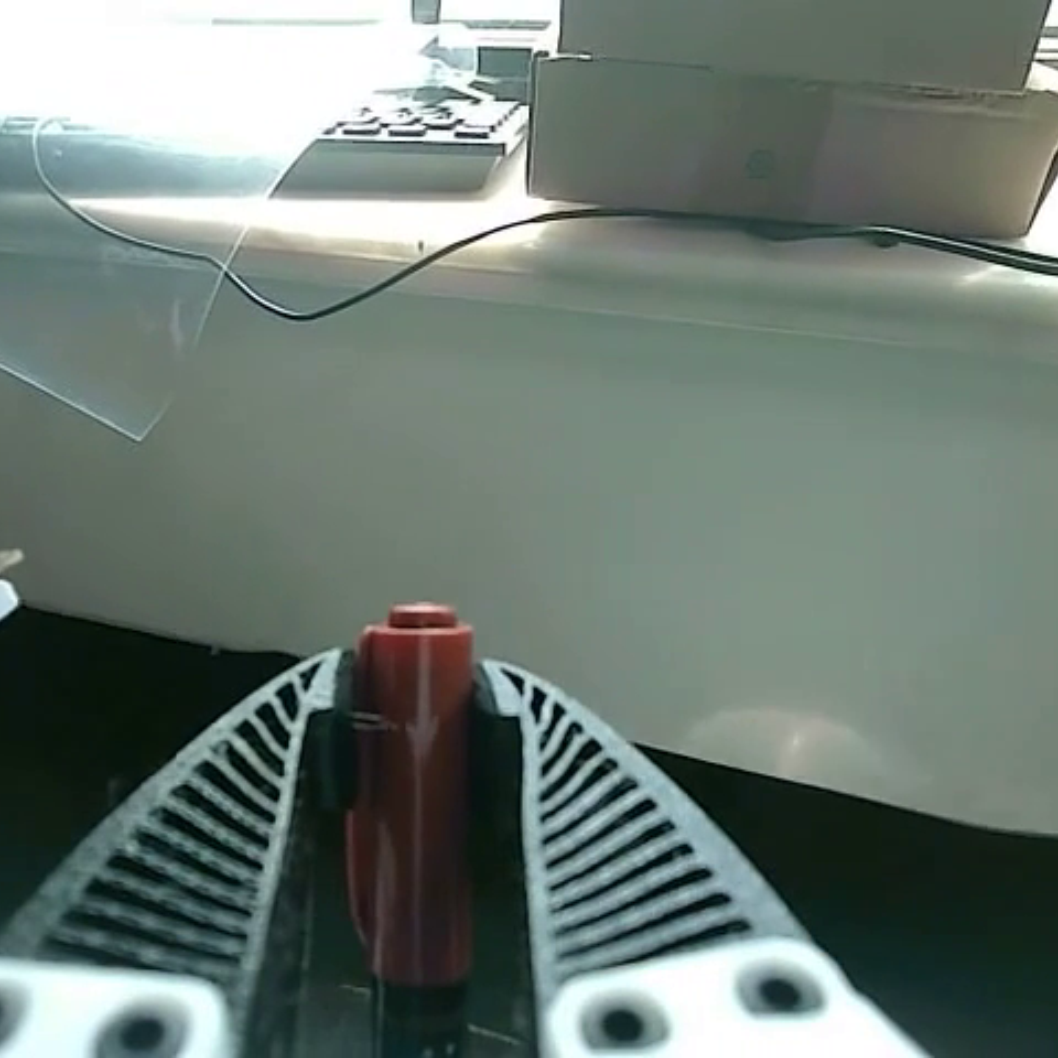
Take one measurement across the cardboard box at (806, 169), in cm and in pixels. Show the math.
Real size ≈ 4.7 cm
Edge pixels: (806, 220), (808, 81)
Size in pixels = √((808 - 806)² + (220 - 81)²) = 139 px
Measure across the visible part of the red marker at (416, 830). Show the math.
Real size ≈ 1.6 cm
Edge pixels: (347, 830), (466, 831)
Size in pixels = √((466 - 347)² + (831 - 830)²) = 119 px
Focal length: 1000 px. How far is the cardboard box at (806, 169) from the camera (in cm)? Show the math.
Depth = focal length · real size / size in pixels = 1000 · 4.7 / 139 = 33.8 cm
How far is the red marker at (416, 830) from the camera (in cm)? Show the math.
Depth = focal length · real size / size in pixels = 1000 · 1.6 / 119 = 13.4 cm
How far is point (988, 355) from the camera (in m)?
0.341
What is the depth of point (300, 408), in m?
0.451
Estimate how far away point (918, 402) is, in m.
0.361
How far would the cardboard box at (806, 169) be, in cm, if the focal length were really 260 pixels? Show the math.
Depth = focal length · real size / size in pixels = 260 · 4.7 / 139 = 8.8 cm
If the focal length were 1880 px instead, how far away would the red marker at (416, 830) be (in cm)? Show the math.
Depth = focal length · real size / size in pixels = 1880 · 1.6 / 119 = 25.3 cm
